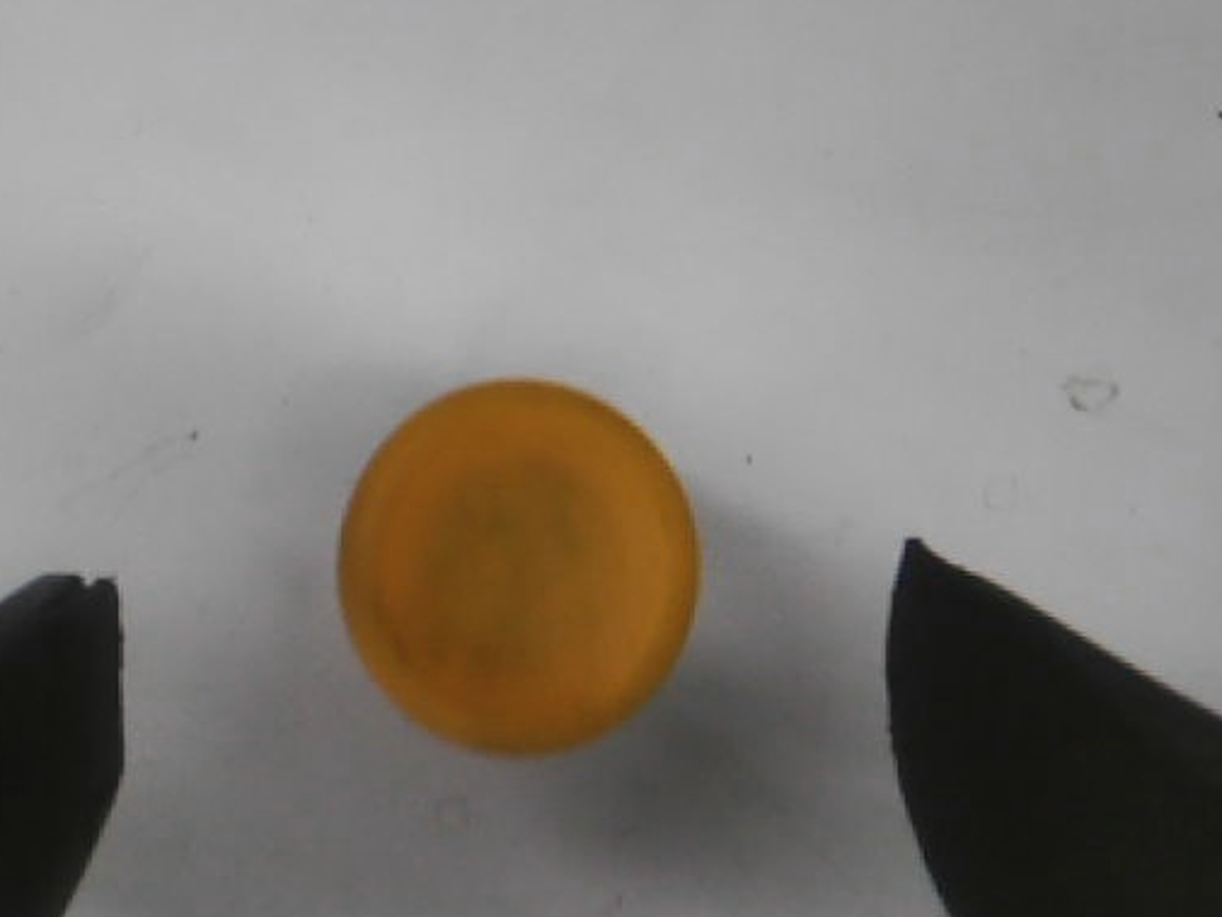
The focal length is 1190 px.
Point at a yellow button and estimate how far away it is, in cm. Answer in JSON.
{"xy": [519, 550], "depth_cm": 12.5}
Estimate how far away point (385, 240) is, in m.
0.202
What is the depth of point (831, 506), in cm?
20.1
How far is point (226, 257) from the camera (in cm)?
20.1
